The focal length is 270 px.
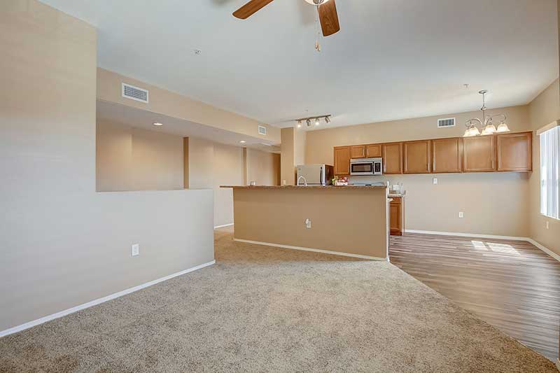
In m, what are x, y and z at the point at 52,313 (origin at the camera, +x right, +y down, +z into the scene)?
(-1.97, 1.10, 2.31)

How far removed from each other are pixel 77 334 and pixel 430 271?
3841mm

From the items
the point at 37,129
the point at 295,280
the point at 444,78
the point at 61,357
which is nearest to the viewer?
the point at 61,357

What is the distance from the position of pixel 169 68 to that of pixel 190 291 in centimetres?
281

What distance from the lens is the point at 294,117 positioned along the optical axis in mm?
6176

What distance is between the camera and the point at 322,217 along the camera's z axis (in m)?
4.52

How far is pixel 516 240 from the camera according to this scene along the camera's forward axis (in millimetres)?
5371

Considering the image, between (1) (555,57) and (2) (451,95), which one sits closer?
(1) (555,57)

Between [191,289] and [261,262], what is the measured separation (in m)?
1.24

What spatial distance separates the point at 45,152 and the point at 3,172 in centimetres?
31

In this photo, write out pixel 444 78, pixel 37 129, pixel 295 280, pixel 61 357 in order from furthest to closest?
pixel 444 78
pixel 295 280
pixel 37 129
pixel 61 357

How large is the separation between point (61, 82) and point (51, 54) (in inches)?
9.5

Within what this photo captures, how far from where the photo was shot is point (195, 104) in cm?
486

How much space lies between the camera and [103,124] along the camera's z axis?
16.5 ft

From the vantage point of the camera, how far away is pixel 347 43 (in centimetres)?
292

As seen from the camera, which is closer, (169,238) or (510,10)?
(510,10)

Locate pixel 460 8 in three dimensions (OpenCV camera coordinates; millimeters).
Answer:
(1602, -1580, 2379)

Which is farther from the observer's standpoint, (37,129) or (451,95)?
(451,95)

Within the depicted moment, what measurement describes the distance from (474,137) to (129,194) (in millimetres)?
6368

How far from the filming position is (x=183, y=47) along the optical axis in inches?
119

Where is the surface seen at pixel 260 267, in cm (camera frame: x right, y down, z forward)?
(-28, 112, 370)

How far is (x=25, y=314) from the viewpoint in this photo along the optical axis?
2170 millimetres

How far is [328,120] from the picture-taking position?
619 centimetres
